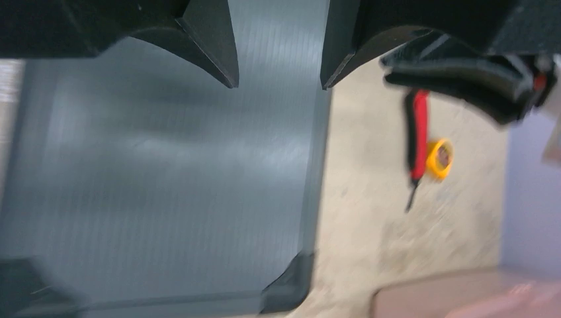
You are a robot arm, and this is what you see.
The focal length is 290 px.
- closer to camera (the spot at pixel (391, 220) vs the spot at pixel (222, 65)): The spot at pixel (222, 65).
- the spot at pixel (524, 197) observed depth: 61 cm.
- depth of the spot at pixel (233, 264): 21 cm.
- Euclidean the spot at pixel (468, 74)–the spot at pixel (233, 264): 25 cm.
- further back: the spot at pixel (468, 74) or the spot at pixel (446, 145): The spot at pixel (446, 145).
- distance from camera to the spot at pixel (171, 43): 8 cm.
